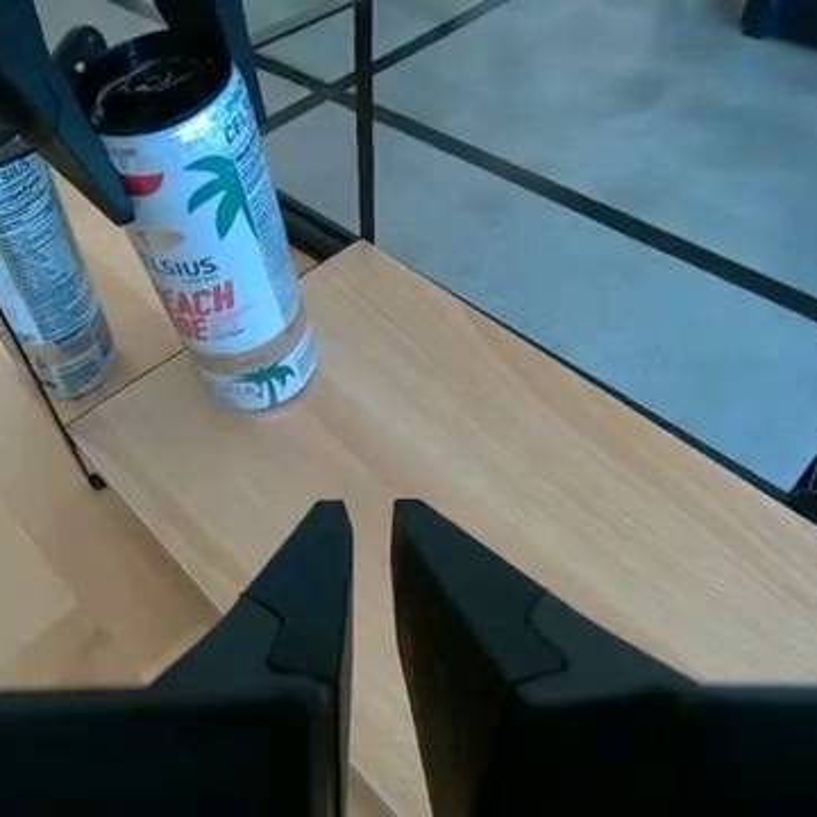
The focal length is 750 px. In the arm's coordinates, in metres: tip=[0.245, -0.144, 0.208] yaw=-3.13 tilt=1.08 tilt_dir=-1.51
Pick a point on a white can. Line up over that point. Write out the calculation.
White can: pixel (221, 221)
Going straight down, the gripper lands: below the image
Error right in the image ≈ -0.044 m
Error up in the image ≈ 0.156 m
Image right, in the arm's axes = (cos(yaw), sin(yaw)) = (cos(-3.13), sin(-3.13)) = (-1.000, -0.012)
Image up, in the arm's axes = (-sin(yaw), cos(yaw)) = (0.012, -1.000)
Move = error right × image right + error up × image up = -0.044 × (-1.000, -0.012) + 0.156 × (0.012, -1.000) = (0.046, -0.155) m
Goal = tip + move = (0.245, -0.144) + (0.046, -0.155) = (0.291, -0.299) m
Distance to move = √(0.046² + (-0.155)²) = 0.162 m
Lined up before the move (within 0.02 m)? 0.162 ≥ 0.02, so no
